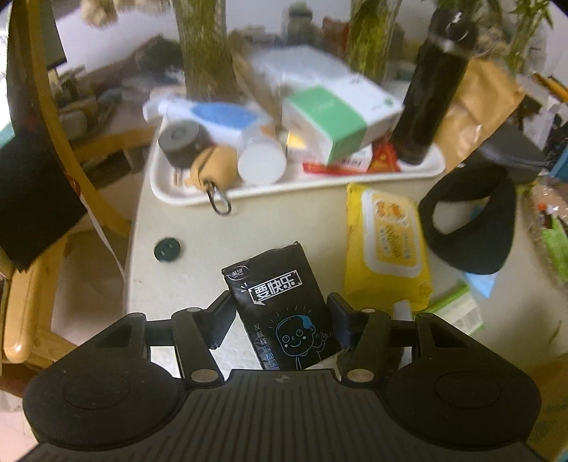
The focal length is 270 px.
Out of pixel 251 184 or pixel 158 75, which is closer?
pixel 251 184

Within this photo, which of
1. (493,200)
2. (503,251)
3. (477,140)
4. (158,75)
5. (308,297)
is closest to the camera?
(308,297)

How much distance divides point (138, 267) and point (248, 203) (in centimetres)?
14.5

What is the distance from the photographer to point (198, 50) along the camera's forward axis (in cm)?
29.5

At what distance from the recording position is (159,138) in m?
0.300

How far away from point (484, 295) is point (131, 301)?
1.320 feet

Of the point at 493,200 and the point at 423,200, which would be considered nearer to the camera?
the point at 493,200

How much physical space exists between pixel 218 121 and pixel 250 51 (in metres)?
0.158

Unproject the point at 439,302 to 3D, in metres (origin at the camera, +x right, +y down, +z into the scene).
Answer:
(0.169, 0.069, 0.240)

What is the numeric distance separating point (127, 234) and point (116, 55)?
2.050ft

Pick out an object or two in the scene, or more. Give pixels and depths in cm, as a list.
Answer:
- table (199,227): 28.5 cm
- black tissue pack (280,301): 13.9 cm
- white tray (249,194): 29.1 cm
- yellow wipes pack (385,248): 22.9 cm

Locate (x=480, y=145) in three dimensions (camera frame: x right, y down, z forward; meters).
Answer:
(0.301, -0.140, 0.297)

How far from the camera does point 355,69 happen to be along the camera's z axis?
13.71 inches

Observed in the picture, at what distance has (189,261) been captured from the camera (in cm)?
26.4

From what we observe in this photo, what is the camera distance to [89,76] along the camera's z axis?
57.3 cm

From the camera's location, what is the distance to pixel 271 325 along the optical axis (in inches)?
5.30

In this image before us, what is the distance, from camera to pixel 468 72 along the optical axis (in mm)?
286

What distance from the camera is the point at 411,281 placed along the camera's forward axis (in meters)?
0.220
